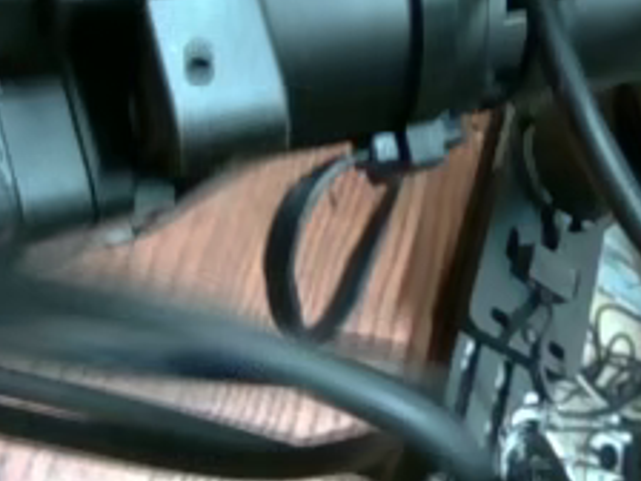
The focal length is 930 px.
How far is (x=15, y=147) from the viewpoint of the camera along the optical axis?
10.2cm

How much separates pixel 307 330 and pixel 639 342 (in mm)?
183

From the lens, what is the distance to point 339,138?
0.495 ft

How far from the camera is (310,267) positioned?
38.3 cm

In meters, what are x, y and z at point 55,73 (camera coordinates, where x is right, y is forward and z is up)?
(-0.028, 0.105, 0.018)

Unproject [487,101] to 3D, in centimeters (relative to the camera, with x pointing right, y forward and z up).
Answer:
(2.9, 15.6, 2.4)

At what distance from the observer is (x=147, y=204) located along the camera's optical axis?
11.7cm

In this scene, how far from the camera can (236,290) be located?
364 millimetres

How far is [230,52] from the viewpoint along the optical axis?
3.97 inches

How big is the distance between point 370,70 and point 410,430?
0.225ft

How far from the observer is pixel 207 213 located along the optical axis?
0.363 m

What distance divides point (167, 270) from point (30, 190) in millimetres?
249

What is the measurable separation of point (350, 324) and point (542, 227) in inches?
4.02

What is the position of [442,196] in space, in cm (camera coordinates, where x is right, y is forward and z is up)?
(5.7, 42.8, 2.1)

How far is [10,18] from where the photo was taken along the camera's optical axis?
0.098m

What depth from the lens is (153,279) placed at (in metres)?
0.345
